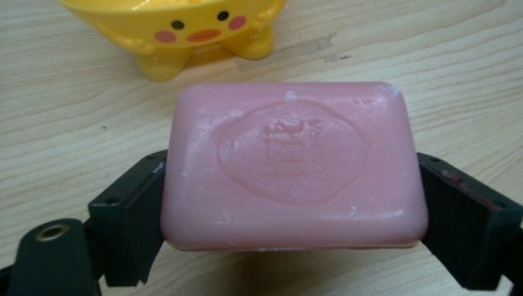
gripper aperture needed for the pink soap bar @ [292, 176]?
4.9 centimetres
